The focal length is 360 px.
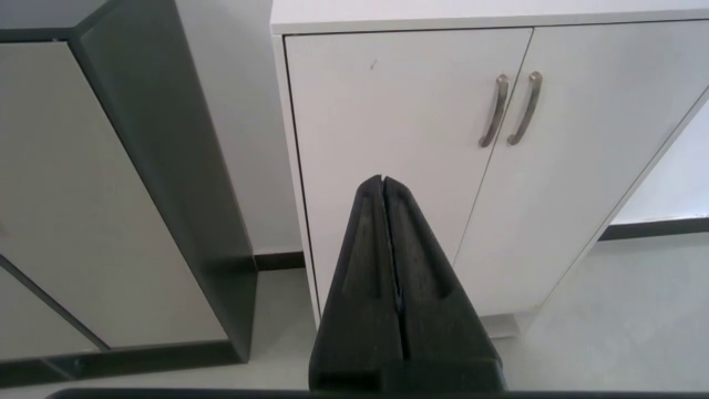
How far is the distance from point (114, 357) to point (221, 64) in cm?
69.5

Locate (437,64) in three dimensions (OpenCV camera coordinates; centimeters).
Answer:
(9.2, -15.3, 39.5)

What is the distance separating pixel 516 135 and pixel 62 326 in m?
0.84

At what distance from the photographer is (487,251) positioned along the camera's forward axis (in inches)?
26.48

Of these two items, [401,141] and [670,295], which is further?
[670,295]

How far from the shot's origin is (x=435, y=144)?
47.3 centimetres

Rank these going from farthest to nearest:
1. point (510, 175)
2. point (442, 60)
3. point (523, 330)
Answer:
point (523, 330), point (510, 175), point (442, 60)

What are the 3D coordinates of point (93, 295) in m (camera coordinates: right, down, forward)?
(-0.438, 0.154, 0.603)

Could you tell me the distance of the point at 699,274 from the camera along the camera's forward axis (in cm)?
105.1

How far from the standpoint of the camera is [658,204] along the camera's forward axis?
1078mm

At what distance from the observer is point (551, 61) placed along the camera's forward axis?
0.42 meters

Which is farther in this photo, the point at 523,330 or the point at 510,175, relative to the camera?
the point at 523,330

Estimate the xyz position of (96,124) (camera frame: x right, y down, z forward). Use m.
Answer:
(-0.274, -0.085, 0.382)

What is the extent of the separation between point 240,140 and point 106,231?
0.31 meters

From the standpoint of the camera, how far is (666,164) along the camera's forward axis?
0.95m

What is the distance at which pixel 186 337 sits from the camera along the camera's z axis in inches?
28.98

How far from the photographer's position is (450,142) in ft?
1.55

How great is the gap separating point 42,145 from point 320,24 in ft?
1.09

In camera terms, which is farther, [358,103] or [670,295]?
[670,295]

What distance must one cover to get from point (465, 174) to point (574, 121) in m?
0.16

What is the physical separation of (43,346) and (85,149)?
21.51 inches

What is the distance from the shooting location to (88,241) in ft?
1.67

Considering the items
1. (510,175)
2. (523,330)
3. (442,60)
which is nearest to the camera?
(442,60)
